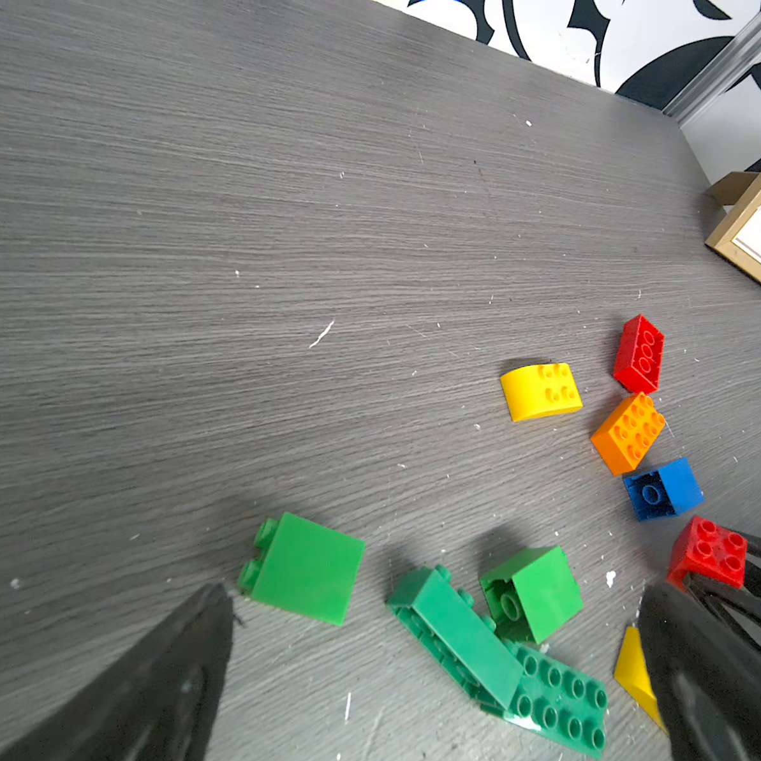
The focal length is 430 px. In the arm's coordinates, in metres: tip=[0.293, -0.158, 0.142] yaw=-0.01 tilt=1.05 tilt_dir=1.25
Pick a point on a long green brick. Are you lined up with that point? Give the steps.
Long green brick: pixel (436, 612)
Spot straight below the gripper: (315, 616)
Offset right in the image: about 0.056 m
Offset up in the image: about 0.002 m
Image right, in the arm's axes = (cos(yaw), sin(yaw)) = (cos(-0.01), sin(-0.01)) = (1.000, -0.010)
Image up, in the arm's axes = (-sin(yaw), cos(yaw)) = (0.010, 1.000)
Move = offset right * image right + offset up * image up = 0.056 * (1.000, -0.010) + 0.002 * (0.010, 1.000) = (0.056, 0.001) m
Target = tip + move = (0.293, -0.158) + (0.056, 0.001) = (0.349, -0.157) m
Length of the move = sqrt(0.056^2 + 0.001^2) = 0.056 m
Lined up (within 0.02 m)? 0.056 >= 0.02, so no
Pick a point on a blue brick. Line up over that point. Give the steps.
Blue brick: pixel (666, 492)
Spot straight below the gripper: (315, 616)
Offset right in the image: about 0.246 m
Offset up in the image: about 0.073 m
Image right, in the arm's axes = (cos(yaw), sin(yaw)) = (cos(-0.01), sin(-0.01)) = (1.000, -0.010)
Image up, in the arm's axes = (-sin(yaw), cos(yaw)) = (0.010, 1.000)
Move = offset right * image right + offset up * image up = 0.246 * (1.000, -0.010) + 0.073 * (0.010, 1.000) = (0.247, 0.071) m
Target = tip + move = (0.293, -0.158) + (0.247, 0.071) = (0.540, -0.087) m
Length of the move = sqrt(0.247^2 + 0.071^2) = 0.257 m
Lined up before the move (within 0.02 m)? 0.257 >= 0.02, so no
